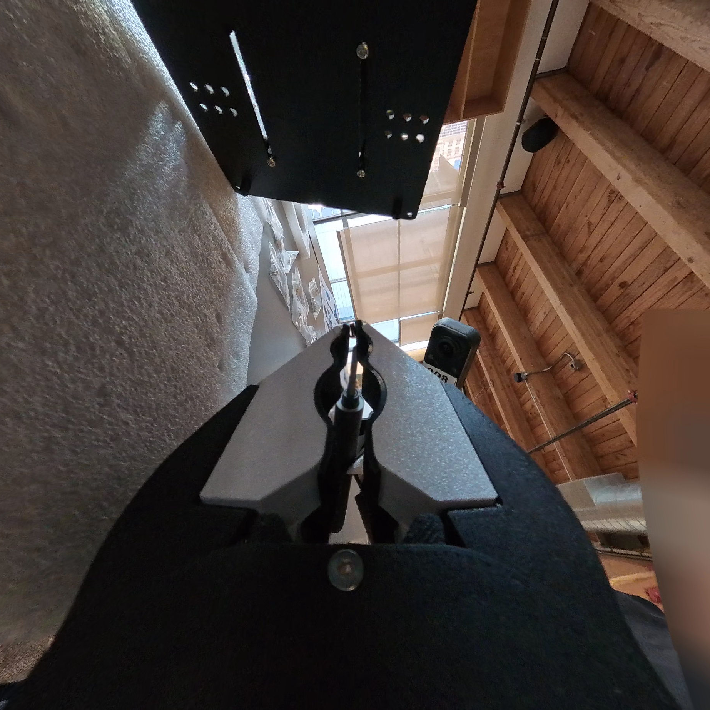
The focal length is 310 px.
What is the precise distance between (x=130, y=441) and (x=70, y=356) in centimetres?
2.7

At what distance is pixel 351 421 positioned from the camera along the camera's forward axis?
0.584 feet

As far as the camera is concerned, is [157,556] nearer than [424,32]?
Yes

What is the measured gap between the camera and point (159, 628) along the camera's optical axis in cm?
4.4

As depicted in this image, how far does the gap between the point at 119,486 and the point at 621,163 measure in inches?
127.07

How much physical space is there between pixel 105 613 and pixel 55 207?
8.8 cm

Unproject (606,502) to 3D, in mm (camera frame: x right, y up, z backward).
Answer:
(2007, -1174, -2475)

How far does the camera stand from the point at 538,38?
8.528ft

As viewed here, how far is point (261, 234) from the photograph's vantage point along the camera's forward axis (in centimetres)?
27.9

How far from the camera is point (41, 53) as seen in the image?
80 mm

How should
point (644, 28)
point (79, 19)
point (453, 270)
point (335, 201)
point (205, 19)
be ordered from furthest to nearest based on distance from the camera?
point (453, 270) → point (644, 28) → point (335, 201) → point (205, 19) → point (79, 19)

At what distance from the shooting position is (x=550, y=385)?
3.942 m

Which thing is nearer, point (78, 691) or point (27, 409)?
point (78, 691)

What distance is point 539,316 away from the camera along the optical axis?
159.62 inches

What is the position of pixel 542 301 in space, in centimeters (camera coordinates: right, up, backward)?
(237.8, 67.8, -390.6)

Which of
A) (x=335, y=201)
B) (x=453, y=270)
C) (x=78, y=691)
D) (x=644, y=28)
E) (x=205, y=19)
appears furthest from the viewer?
(x=453, y=270)

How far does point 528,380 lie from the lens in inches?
158.28

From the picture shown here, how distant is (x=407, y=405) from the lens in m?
0.088

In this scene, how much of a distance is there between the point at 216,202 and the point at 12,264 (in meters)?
0.134

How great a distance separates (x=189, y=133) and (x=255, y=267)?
87 mm

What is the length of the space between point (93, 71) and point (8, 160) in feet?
0.189

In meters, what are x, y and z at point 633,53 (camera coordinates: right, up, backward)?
(2.038, 2.211, -2.250)

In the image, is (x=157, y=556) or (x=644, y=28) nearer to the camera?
(x=157, y=556)
